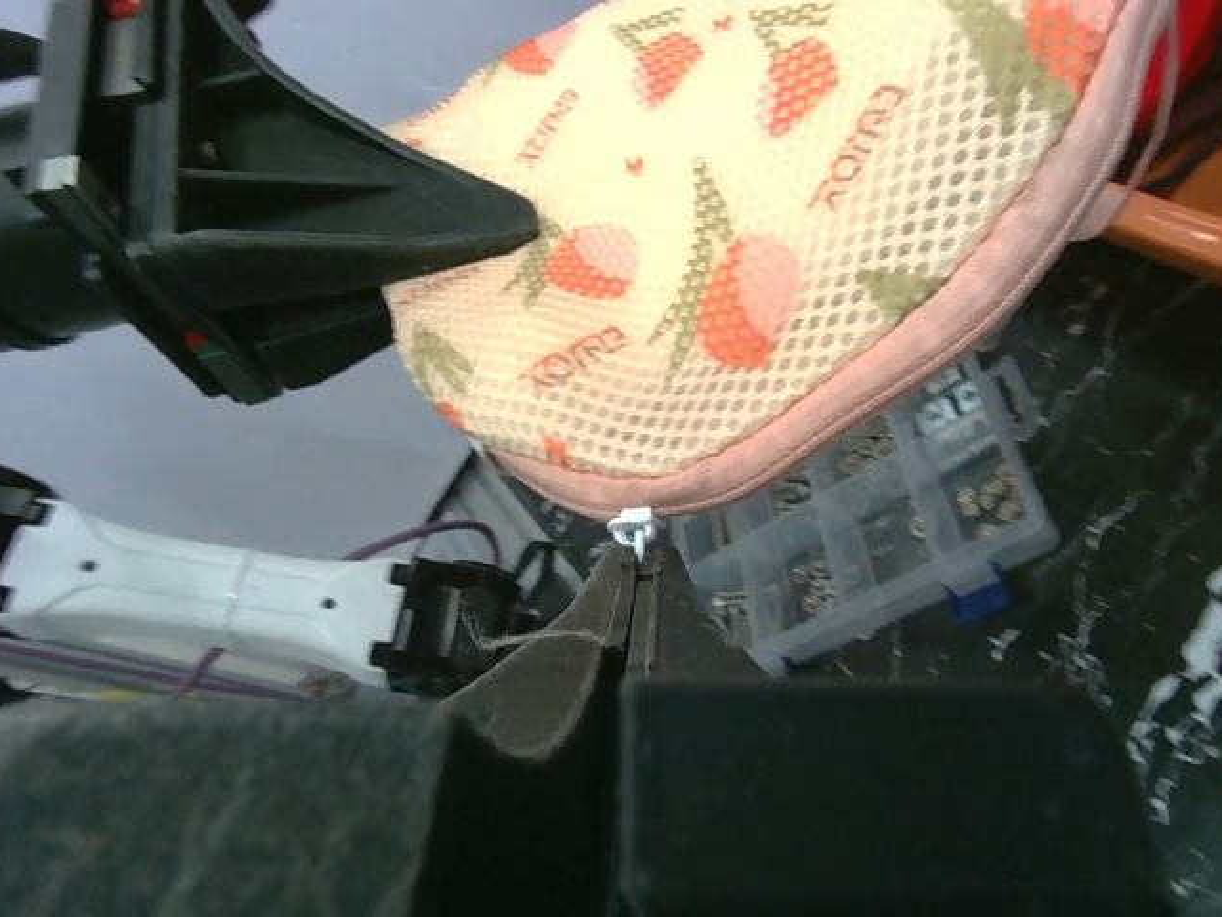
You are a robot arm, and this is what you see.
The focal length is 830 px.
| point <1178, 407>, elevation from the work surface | 0.0 cm |
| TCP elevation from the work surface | 27.1 cm |
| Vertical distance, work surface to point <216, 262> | 34.0 cm |
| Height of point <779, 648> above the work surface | 3.3 cm |
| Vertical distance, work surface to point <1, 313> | 36.7 cm |
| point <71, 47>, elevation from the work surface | 38.1 cm |
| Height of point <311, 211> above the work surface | 32.7 cm |
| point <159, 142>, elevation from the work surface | 35.8 cm |
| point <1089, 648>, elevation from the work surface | 0.0 cm |
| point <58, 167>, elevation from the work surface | 37.1 cm |
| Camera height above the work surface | 36.7 cm |
